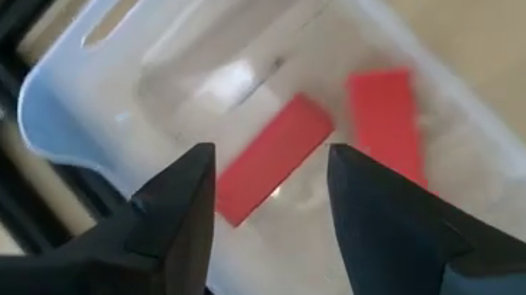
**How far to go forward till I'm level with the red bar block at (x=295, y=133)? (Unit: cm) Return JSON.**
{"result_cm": 10.9}

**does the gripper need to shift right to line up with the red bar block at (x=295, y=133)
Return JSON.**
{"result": true}

